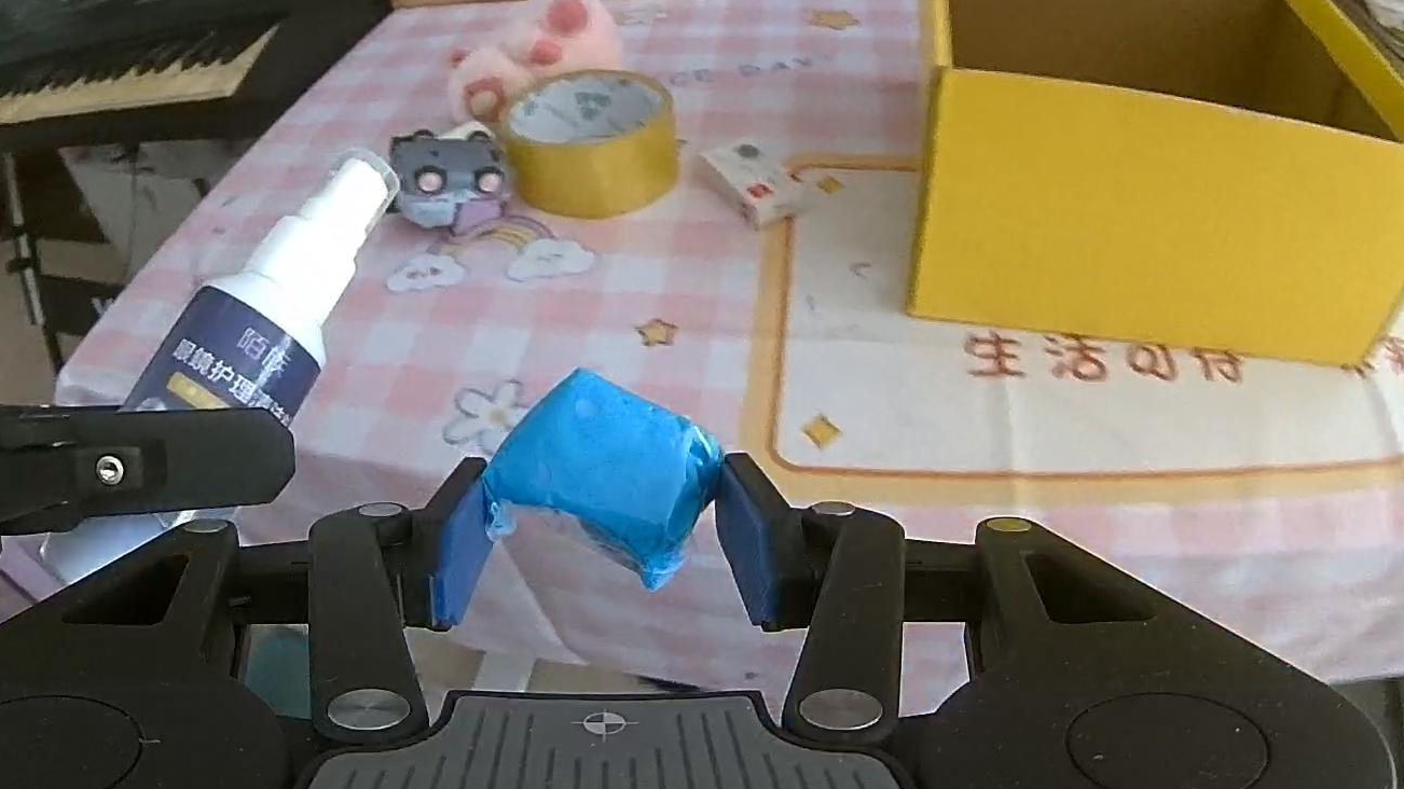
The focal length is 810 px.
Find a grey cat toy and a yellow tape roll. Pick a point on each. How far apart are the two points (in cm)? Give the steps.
Grey cat toy: at (450, 183), depth ≈ 37.7 cm
Yellow tape roll: at (590, 146), depth ≈ 37.6 cm
Gap in the image plane ≈ 6.9 cm
Depth gap = 37.7 - 37.6 = 0.1 cm
Total distance = √(gap in the image plane² + depth gap²) = √(6.9² + 0.1²) = 6.9 cm
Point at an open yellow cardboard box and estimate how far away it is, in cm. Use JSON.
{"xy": [1145, 205], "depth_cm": 24.6}
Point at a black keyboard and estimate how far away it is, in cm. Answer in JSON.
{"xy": [121, 43], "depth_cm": 72.3}
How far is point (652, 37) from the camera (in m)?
0.549
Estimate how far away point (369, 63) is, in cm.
59.2
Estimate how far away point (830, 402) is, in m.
0.295
